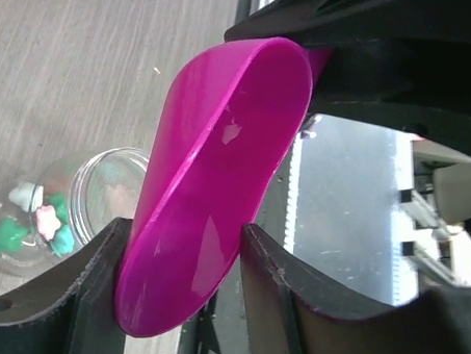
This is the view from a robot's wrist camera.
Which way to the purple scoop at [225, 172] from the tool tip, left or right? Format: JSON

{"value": "right"}

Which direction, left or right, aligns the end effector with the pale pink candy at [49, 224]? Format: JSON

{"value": "left"}

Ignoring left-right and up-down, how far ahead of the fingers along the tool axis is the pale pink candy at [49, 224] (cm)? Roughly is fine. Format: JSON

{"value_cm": 8}

